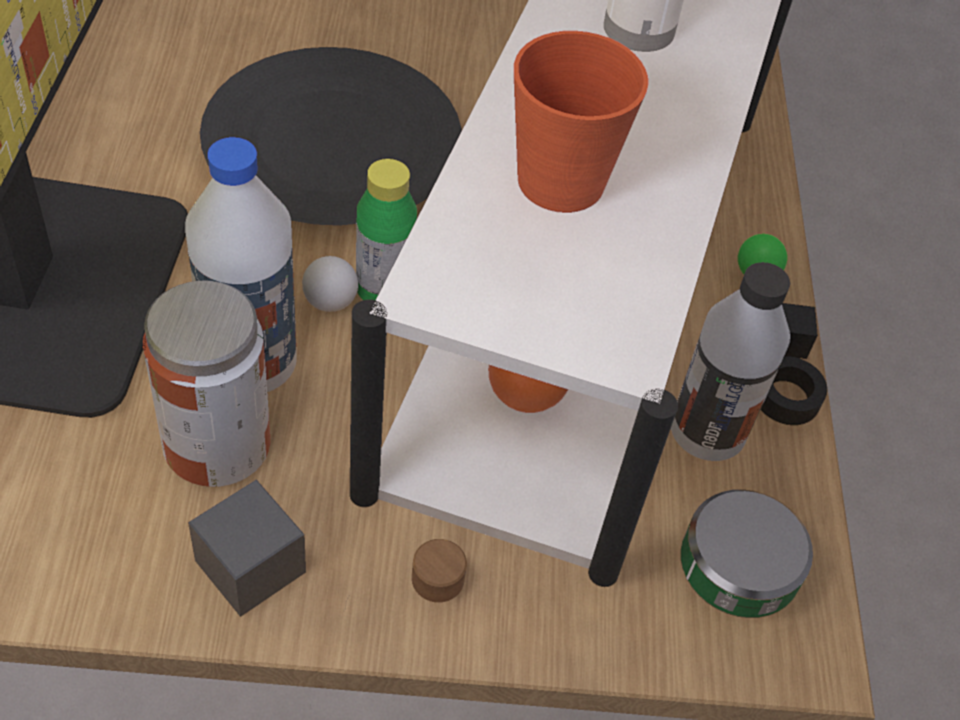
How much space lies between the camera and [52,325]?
96.4 centimetres

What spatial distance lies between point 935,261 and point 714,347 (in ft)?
4.47

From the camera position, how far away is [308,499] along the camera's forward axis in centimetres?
90.2

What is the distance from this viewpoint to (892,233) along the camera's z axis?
2.12 m

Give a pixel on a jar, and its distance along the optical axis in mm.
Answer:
(208, 382), 805 mm

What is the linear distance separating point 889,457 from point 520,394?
3.570 ft

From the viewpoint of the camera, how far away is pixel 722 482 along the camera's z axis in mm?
941

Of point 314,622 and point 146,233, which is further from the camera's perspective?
point 146,233

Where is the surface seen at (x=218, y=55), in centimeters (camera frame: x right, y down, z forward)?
(-23.9, -27.8, 118.2)

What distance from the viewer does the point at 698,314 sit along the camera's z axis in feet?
3.41

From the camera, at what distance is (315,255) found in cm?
104.2

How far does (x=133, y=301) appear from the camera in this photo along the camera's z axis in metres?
0.98

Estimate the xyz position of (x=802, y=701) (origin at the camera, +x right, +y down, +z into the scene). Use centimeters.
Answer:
(21.0, 22.2, 84.1)

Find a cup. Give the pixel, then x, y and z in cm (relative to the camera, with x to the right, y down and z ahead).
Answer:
(565, 143), at (5.0, -12.7, 75.9)

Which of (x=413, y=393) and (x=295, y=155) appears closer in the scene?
(x=413, y=393)

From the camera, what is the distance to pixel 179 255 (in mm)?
1030

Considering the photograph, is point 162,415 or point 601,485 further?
point 601,485

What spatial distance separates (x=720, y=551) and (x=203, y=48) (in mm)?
668

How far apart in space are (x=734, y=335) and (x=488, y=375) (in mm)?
183
